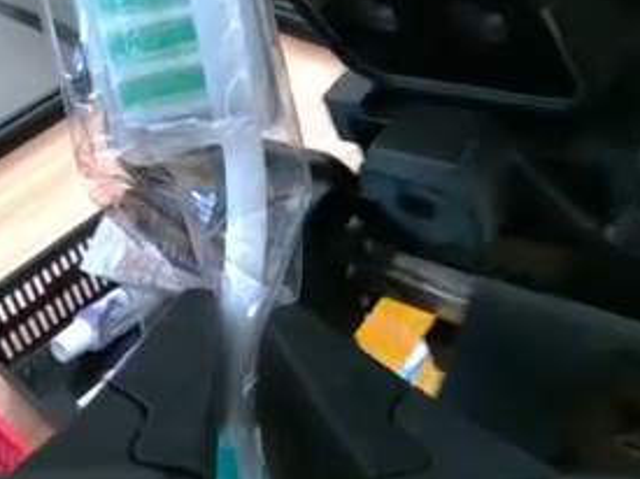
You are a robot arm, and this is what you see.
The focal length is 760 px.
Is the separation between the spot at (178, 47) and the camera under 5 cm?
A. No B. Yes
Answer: A
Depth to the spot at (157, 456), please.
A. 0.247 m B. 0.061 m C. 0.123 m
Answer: B
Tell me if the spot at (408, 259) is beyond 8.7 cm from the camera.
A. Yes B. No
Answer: A
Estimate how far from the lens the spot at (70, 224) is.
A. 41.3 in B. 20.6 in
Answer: B
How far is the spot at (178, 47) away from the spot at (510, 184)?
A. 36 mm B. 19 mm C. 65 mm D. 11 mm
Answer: C
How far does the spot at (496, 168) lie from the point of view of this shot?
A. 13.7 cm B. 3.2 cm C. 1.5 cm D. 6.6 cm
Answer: A
